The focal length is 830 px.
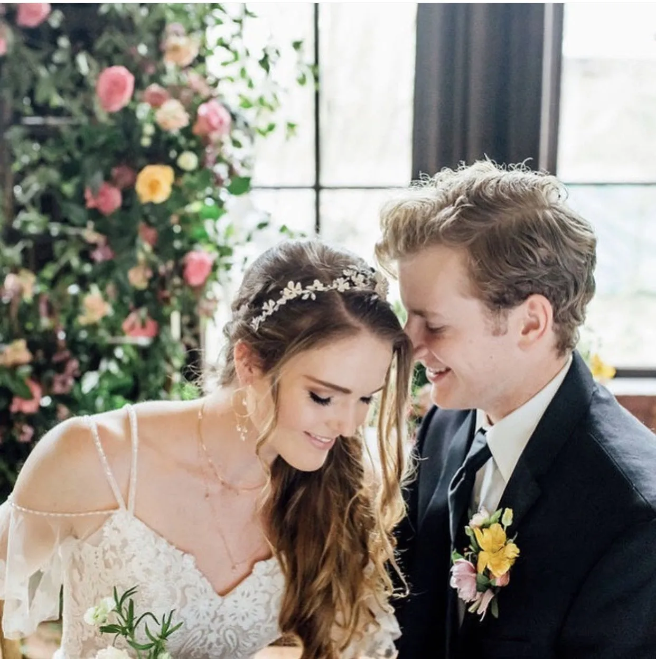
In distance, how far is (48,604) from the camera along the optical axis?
161cm

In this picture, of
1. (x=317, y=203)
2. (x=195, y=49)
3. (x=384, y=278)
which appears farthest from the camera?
(x=317, y=203)

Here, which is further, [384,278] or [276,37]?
[276,37]

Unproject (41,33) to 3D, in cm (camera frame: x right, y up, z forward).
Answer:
(-77, 80, 226)

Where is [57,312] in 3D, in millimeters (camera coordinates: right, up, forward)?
(-733, 46, 2256)

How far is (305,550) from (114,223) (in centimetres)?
105

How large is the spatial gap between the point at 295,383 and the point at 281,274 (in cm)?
18

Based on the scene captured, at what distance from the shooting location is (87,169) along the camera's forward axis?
2.16m

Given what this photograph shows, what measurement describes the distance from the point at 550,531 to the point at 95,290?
1400 millimetres

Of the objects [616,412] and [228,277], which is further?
[228,277]

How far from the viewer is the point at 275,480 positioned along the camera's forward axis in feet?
5.30

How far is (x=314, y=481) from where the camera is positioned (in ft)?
5.38

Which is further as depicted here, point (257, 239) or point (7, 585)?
point (257, 239)

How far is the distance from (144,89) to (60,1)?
0.31 meters

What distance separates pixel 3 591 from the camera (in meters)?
1.50

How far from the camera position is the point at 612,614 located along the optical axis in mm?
1272

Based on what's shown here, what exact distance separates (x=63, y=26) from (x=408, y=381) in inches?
57.7

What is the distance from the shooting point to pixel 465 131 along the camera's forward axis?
7.64 feet

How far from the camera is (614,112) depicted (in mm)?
2547

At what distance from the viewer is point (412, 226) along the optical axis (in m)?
1.49

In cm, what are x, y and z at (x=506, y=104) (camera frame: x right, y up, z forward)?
(49, 62, 231)

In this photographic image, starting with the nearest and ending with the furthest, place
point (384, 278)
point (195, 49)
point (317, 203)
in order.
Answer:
1. point (384, 278)
2. point (195, 49)
3. point (317, 203)

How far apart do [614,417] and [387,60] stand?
143 centimetres
